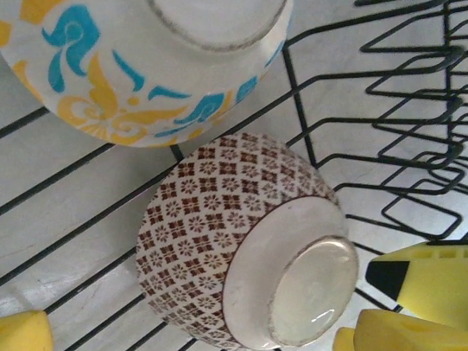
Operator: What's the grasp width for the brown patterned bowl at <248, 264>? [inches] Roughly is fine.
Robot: 4
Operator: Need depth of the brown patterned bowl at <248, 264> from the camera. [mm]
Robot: 133
